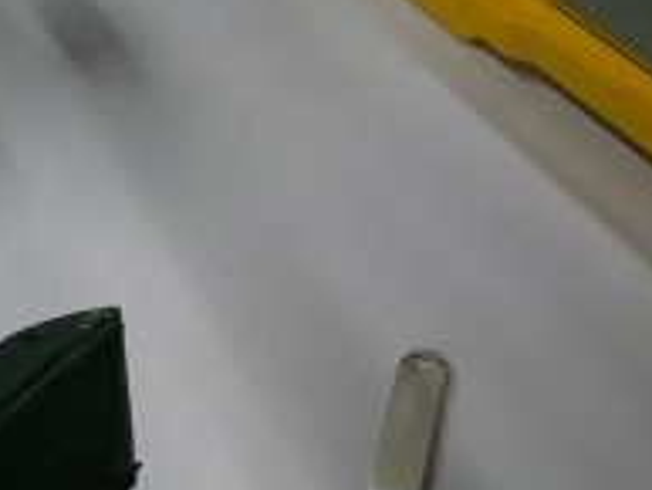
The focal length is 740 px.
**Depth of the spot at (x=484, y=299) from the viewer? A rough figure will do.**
20 cm

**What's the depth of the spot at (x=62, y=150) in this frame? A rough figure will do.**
27 cm

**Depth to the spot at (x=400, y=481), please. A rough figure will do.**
17 cm

